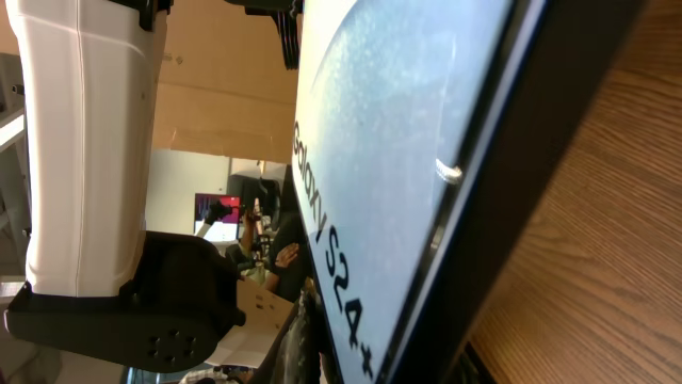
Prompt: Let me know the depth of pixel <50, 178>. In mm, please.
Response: 189 mm

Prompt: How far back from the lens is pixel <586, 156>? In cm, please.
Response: 34.0 cm

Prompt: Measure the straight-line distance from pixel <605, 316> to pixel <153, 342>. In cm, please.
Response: 38.3 cm

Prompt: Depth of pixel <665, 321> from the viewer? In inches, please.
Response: 10.7 in

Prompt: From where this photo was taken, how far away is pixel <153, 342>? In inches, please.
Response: 9.8 in

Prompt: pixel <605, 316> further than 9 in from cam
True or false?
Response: True

